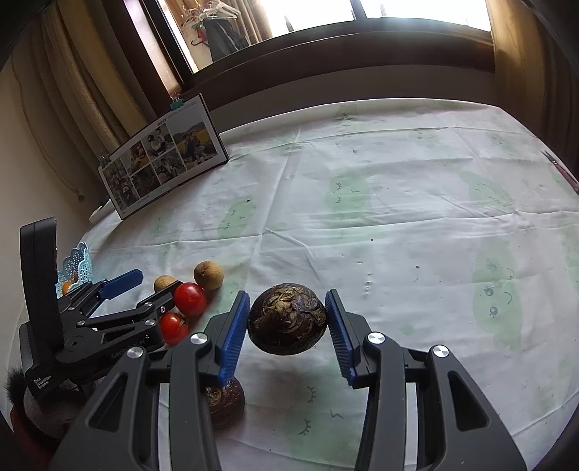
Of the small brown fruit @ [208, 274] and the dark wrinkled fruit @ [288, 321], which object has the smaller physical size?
The small brown fruit.
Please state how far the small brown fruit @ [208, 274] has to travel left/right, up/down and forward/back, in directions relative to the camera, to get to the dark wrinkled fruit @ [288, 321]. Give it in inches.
2.6 inches right, 0.4 inches down, 3.0 inches back.
